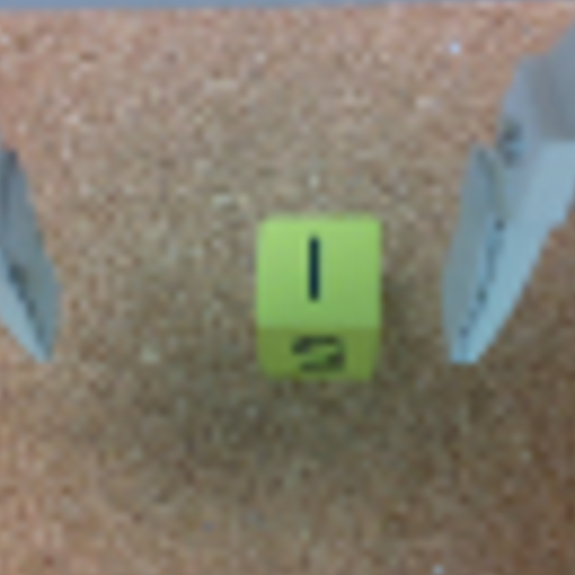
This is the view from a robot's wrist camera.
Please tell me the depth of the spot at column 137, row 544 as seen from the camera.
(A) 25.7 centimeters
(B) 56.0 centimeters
A
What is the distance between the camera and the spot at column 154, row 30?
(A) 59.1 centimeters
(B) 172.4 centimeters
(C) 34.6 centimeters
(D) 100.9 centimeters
C
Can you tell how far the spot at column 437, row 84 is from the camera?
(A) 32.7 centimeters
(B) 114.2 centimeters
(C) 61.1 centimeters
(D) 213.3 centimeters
A
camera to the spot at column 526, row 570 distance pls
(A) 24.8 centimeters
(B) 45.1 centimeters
A
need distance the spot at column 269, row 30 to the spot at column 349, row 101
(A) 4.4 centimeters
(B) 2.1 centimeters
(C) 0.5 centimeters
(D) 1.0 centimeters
A
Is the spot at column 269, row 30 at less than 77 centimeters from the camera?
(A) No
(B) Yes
B
